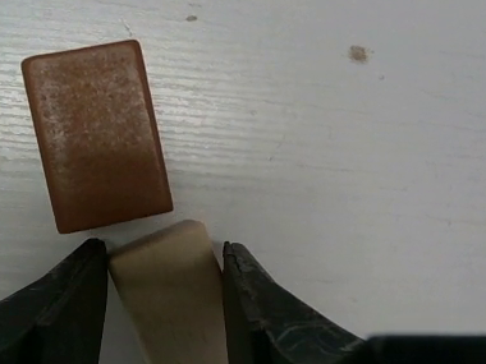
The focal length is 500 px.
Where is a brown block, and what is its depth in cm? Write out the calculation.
Position in the image: (88, 93)
Opposite edges: (79, 48), (114, 222)
Size in pixels = √((114 − 79)² + (222 − 48)²) = 177 px
Physical size ≈ 4.3 cm
Distance from the camera = focal length × physical size / size in pixels = 500 × 4.3 / 177 = 12.1 cm
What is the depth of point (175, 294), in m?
0.143
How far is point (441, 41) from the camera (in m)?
0.163
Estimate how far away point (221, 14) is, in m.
0.153
